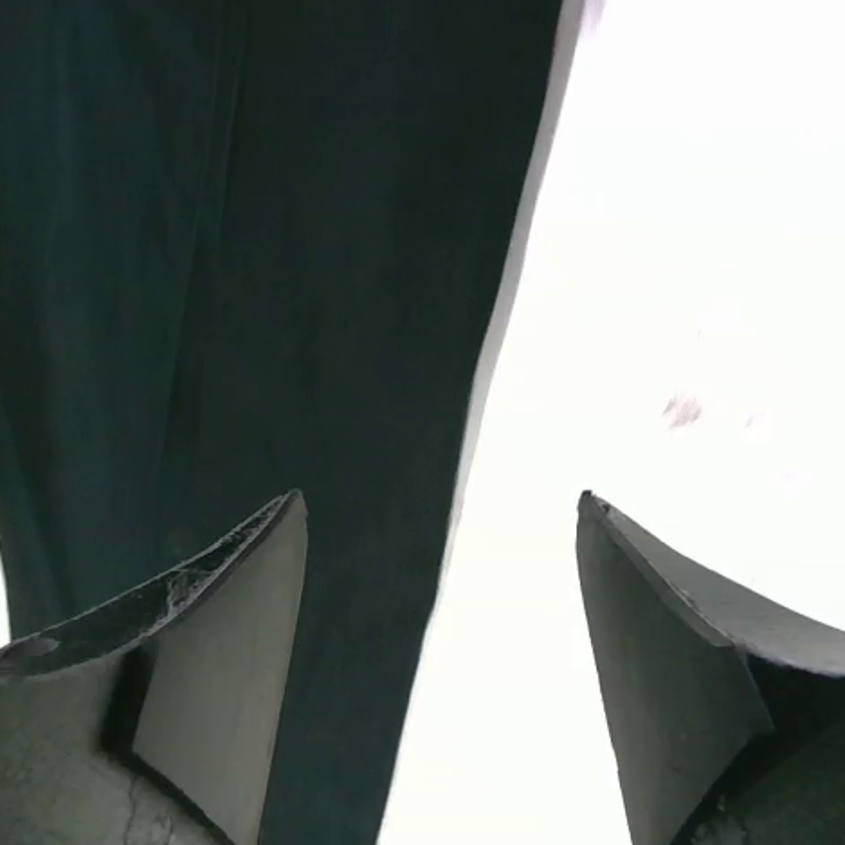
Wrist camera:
Is the gripper going to be short of the black cloth at (238,191) even after moving 5.5 cm in the direction it points?
Answer:
yes
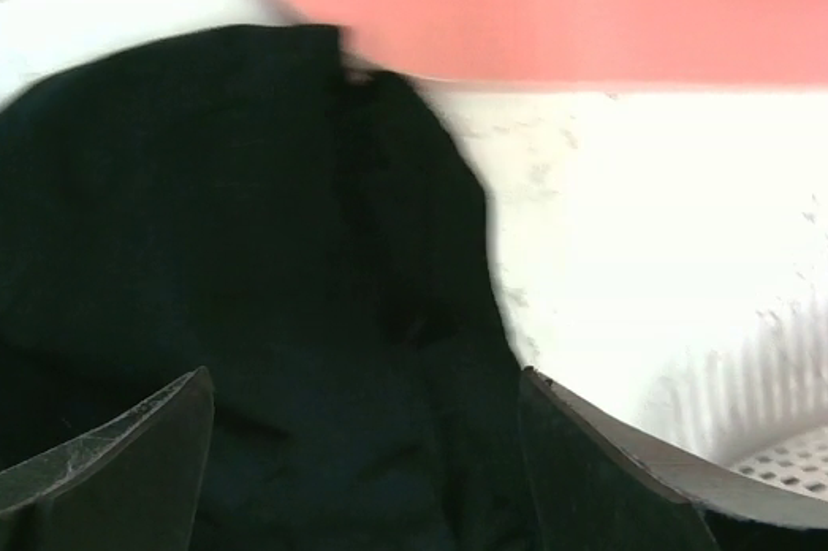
Is the gripper going to be short of the black cloth at (190,201) even after moving 20 cm in the direction it points?
Answer:
no
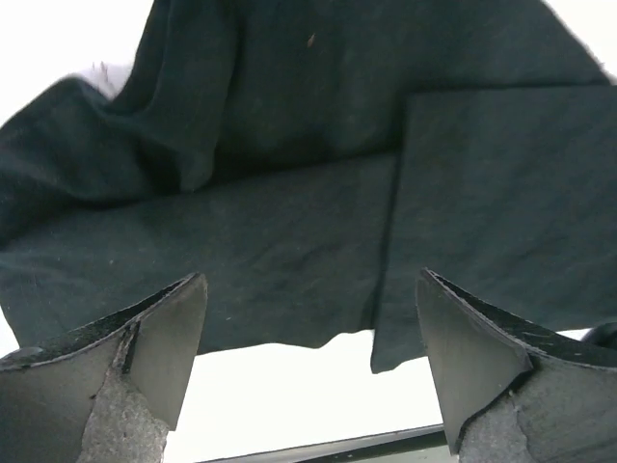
Is the gripper going to be short of the black cloth at (303,151) even after moving 3 cm in the direction it points?
Answer:
yes
